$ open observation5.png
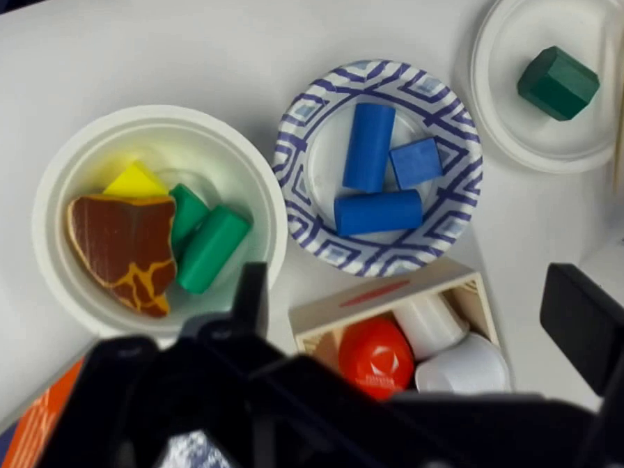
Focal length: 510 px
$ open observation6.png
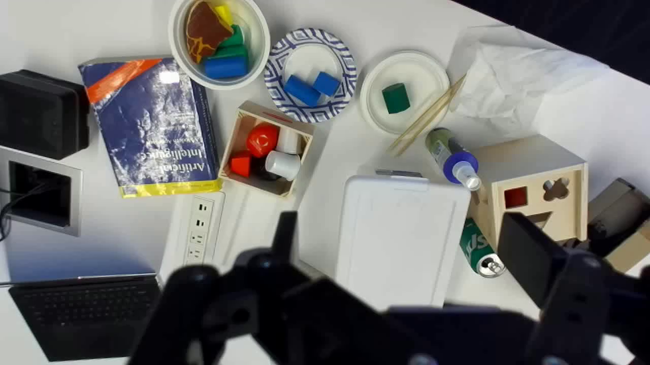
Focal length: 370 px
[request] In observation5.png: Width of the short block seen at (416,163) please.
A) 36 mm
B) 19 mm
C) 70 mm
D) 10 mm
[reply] A
